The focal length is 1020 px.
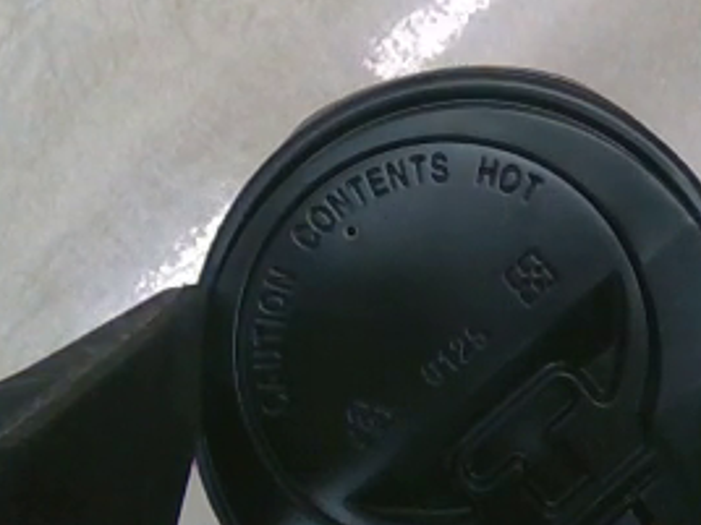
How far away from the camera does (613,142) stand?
13.6 cm

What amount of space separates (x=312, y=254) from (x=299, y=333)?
0.016 m

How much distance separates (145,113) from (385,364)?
17.1 cm

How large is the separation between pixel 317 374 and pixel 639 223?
0.159 ft

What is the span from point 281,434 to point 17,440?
3.4 cm

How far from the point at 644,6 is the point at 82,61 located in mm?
158

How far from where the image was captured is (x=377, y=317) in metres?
0.142

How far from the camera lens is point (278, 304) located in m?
0.144

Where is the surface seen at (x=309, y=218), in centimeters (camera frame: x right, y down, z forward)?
(-0.5, -0.6, 14.2)

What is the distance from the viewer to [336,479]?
14.4cm

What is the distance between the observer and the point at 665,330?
0.137m

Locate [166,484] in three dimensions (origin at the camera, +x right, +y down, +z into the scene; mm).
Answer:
(-14, 17, 86)

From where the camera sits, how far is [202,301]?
0.482 feet

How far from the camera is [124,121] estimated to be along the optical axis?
29.3 cm

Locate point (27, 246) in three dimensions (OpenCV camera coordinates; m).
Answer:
(-0.087, -0.005, 0.298)

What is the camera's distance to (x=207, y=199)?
0.293m

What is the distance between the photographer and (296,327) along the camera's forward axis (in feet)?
0.430
